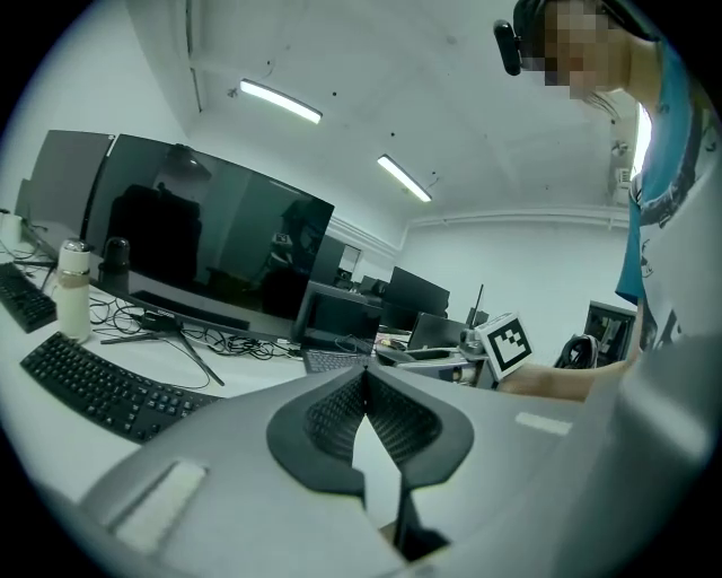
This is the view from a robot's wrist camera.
Question: Depth check: is the spot at (x=392, y=191) in front of the spot at (x=228, y=344) from the camera's point of view? Write 1 for yes and 0 for no.
Answer: 0

Question: Depth check: is the spot at (x=457, y=340) in front of the spot at (x=500, y=225) from the camera's point of view? Write 1 for yes and 0 for no.
Answer: 1

Question: Depth check: is the spot at (x=395, y=219) in front of the spot at (x=239, y=231) from the camera's point of view? Write 1 for yes and 0 for no.
Answer: 0

Question: What's the z-distance of the spot at (x=218, y=323) from the camera? [centimeters]
Answer: 30.7 cm

Question: distance from the spot at (x=218, y=323) to the spot at (x=500, y=225)? [centimeters]
Answer: 352.3 cm

